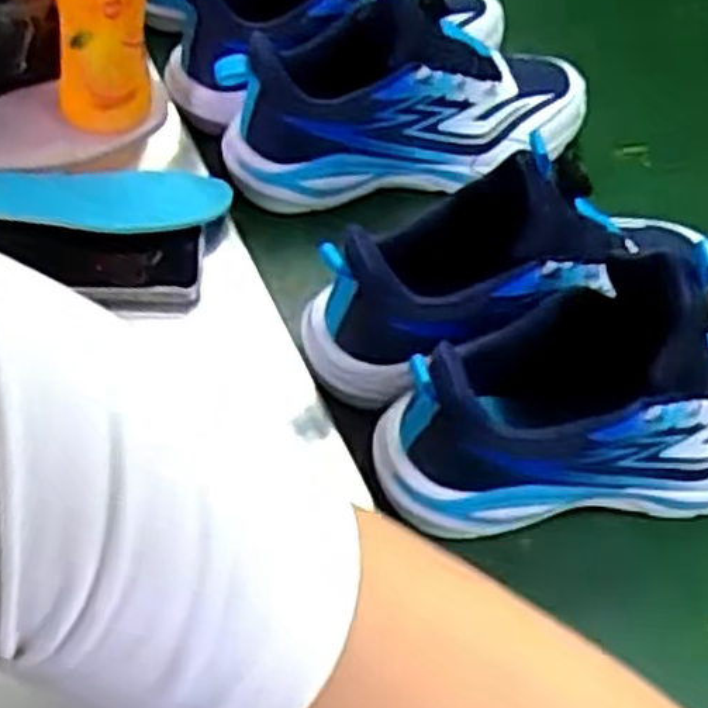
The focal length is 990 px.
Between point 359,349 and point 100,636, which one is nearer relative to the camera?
point 100,636

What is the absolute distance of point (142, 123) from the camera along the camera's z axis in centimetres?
65.2

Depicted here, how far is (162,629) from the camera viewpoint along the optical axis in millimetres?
236

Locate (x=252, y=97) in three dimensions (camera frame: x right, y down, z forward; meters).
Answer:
(-0.067, -0.170, 0.643)

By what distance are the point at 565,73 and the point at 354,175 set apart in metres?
0.190

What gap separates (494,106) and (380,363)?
0.234m

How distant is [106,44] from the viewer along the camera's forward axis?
1.979ft

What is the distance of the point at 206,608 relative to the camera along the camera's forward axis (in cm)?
23.6

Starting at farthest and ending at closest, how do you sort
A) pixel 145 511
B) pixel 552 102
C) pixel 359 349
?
pixel 552 102 > pixel 359 349 > pixel 145 511

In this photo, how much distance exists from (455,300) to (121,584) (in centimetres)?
35.5

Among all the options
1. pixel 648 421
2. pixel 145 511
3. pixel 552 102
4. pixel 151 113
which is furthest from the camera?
pixel 552 102

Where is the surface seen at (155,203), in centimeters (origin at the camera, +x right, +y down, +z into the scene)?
(-13.0, -9.8, 63.5)

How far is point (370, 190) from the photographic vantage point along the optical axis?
0.698 metres

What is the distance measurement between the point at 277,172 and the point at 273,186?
0.042ft

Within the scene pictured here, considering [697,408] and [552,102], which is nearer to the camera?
[697,408]

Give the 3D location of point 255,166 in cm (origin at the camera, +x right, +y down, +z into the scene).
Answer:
(-6.7, -12.8, 66.8)

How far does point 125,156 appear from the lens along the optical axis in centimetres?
69.2

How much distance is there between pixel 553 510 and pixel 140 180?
1.088ft

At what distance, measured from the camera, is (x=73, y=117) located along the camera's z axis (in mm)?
664

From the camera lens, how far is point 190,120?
2.356ft

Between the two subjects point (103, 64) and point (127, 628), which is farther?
point (103, 64)

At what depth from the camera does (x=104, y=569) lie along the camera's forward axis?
0.747ft

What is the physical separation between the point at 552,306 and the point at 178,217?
24.2cm
